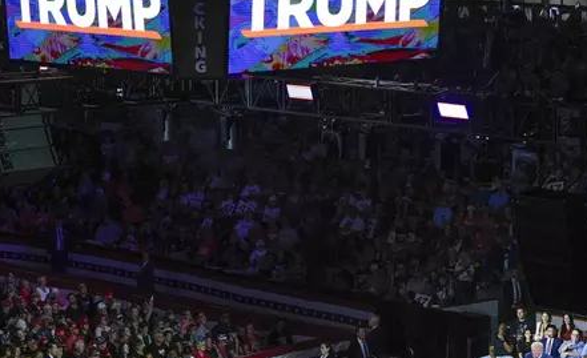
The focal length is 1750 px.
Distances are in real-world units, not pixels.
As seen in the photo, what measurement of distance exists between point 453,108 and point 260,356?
4.93 meters

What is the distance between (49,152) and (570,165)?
10.4 meters

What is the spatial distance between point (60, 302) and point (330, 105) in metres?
5.83

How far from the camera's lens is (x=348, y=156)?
35.0m

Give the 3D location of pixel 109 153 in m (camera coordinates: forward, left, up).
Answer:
(37.08, 3.90, 0.54)

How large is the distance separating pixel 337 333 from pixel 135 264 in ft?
18.8

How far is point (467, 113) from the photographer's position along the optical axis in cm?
2705

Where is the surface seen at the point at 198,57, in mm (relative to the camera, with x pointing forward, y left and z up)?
(26003, 1407, 1803)

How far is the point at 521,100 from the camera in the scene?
2590 cm

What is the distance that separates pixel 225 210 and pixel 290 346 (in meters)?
6.33

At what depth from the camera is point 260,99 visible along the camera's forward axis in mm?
31342

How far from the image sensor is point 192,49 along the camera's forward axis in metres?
26.0

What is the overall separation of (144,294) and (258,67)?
5.98 m

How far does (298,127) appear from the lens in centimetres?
3566

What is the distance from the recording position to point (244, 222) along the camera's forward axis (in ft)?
105

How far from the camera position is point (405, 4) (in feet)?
87.4

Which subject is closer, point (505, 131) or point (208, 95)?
point (505, 131)

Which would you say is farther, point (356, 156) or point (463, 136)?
point (356, 156)

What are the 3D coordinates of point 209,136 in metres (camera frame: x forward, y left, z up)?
(37.61, 1.81, 0.92)

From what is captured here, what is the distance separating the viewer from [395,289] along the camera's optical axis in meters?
28.9
